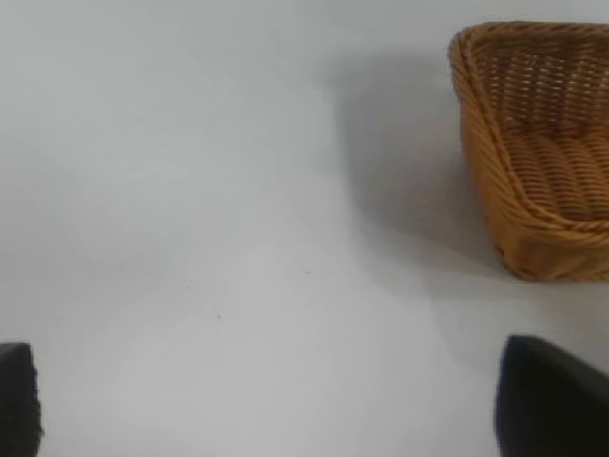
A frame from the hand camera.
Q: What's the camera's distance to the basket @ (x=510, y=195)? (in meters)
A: It's roughly 0.396 m from the lens.
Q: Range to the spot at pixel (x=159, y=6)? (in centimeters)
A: 62.8 cm, roughly.
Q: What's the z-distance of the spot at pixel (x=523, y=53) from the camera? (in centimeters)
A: Roughly 50.3 cm from the viewpoint.
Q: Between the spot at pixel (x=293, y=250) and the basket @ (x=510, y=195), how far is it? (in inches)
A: Roughly 5.7 in.
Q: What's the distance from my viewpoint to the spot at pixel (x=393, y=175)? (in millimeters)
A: Roughly 517 mm from the viewpoint.
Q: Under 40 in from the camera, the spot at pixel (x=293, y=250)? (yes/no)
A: Yes
